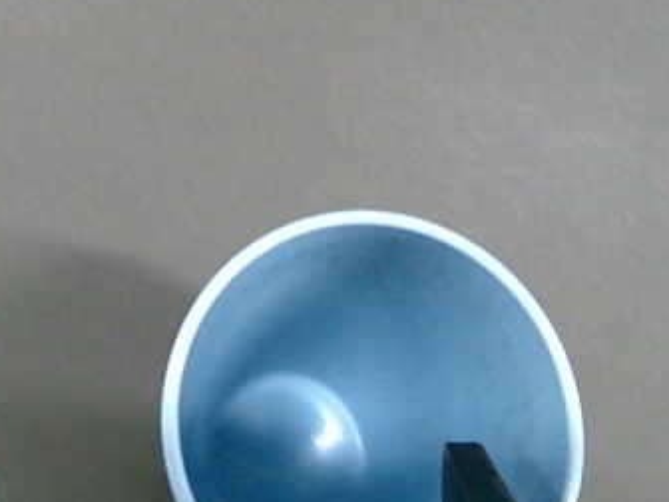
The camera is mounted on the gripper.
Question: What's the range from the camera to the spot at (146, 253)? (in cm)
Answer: Somewhere near 23.3 centimeters.

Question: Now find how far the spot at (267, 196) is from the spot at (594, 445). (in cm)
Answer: The distance is about 14.6 centimeters.

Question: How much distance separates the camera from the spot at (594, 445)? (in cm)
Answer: Maybe 28.3 centimeters.

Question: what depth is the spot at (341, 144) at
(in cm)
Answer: 24.9 centimeters from the camera.

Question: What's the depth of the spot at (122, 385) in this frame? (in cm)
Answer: Looks like 23.3 centimeters.

